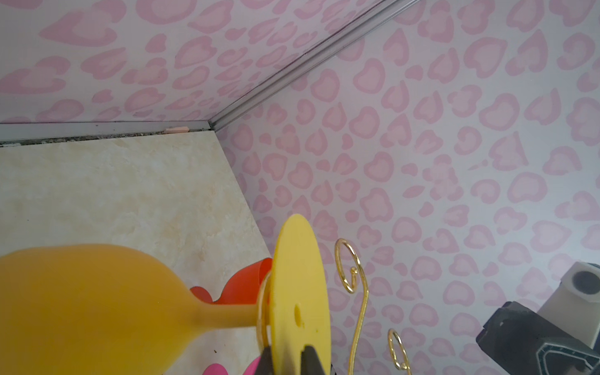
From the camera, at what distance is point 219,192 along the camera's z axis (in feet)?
2.168

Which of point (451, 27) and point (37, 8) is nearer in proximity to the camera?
point (37, 8)

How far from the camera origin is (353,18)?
2.056ft

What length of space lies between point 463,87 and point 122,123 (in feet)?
2.288

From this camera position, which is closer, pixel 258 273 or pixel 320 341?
pixel 320 341

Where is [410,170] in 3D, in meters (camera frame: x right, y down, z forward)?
(0.267, -0.037, 0.698)

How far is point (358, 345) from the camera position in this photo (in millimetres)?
830

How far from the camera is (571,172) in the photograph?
617 millimetres

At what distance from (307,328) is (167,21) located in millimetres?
375

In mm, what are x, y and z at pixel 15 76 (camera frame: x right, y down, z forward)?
(-309, -112, 294)

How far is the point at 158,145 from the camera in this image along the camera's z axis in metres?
0.546

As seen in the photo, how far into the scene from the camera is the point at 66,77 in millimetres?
334

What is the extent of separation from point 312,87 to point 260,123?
16.8 cm

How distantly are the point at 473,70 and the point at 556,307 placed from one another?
0.472 metres

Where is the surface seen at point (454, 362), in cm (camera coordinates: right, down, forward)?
(42.2, 45.0, 76.1)

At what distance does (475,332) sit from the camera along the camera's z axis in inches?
28.88

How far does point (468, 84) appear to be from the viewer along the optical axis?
63.1 centimetres

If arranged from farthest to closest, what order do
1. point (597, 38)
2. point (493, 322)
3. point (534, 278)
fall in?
point (534, 278)
point (597, 38)
point (493, 322)

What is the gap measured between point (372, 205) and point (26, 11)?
684 millimetres

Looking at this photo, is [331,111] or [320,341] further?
[331,111]

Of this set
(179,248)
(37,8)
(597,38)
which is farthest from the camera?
(597,38)

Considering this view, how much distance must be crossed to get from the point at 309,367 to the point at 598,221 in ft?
2.734

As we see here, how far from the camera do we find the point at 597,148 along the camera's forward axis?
0.599 m
